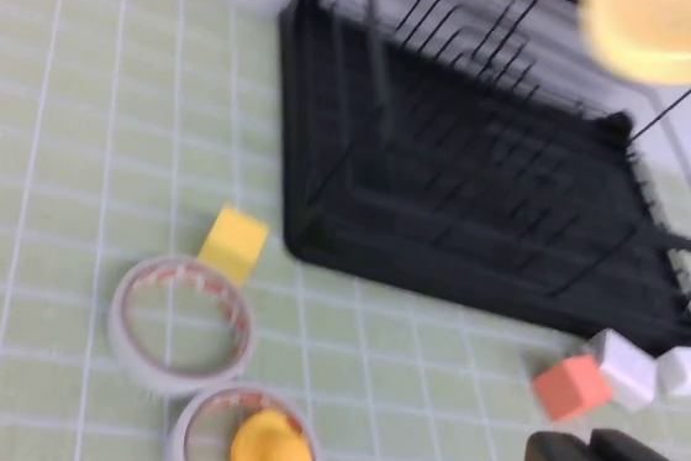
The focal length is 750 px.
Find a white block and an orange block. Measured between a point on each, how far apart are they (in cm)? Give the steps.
White block: pixel (626, 365), depth: about 60.3 cm
Orange block: pixel (574, 386), depth: about 55.6 cm
Offset across the image: about 6.0 cm
Depth offset = 60.3 - 55.6 = 4.7 cm
Total distance = sqrt(offset across the image^2 + depth offset^2) = sqrt(6.0^2 + 4.7^2) = 7.6 cm
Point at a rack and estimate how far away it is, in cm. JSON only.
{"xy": [417, 183], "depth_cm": 65.0}
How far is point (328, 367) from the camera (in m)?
0.513
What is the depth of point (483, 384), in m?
0.567
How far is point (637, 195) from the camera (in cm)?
83.8
